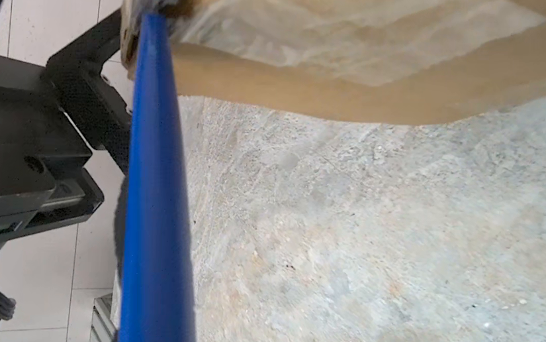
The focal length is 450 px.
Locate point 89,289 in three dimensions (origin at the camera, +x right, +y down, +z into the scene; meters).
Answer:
(-0.288, 0.177, 0.655)

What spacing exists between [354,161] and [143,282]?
0.220 metres

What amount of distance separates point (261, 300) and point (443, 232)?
0.146 meters

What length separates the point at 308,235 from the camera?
30.7 centimetres

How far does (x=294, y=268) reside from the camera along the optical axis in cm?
31.4

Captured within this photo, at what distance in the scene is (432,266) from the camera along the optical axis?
0.241 meters

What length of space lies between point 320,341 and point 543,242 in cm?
13.2

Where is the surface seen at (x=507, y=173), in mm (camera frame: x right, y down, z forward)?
(91, 1, 219)

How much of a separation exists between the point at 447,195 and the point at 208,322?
234mm

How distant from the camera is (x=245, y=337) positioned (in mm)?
351

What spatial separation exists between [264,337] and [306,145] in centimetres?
13.2

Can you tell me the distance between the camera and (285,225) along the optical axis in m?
0.324

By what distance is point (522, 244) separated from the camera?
0.213 meters

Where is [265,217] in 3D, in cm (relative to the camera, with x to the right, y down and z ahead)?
(-0.9, 3.3, 34.1)

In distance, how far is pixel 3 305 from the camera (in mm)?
154

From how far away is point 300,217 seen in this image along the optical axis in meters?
0.313

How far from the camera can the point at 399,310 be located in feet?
0.830
